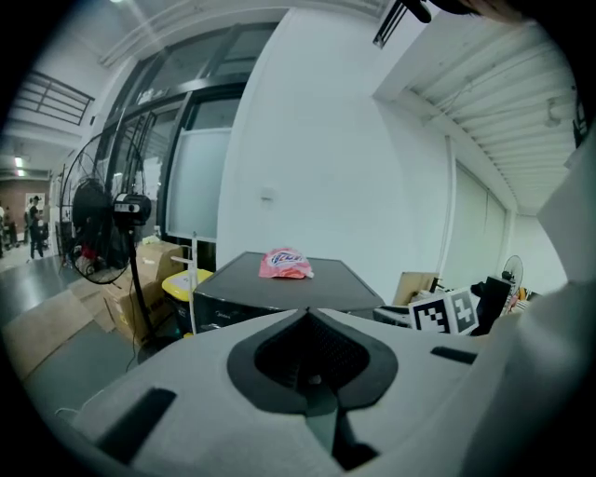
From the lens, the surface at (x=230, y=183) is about 37.9 inches away.
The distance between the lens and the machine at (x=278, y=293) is 16.1 inches.
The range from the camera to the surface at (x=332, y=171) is 39.9 inches.
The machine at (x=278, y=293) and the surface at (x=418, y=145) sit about 69.8 inches from each other.
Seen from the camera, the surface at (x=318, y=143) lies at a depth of 38.2 inches.
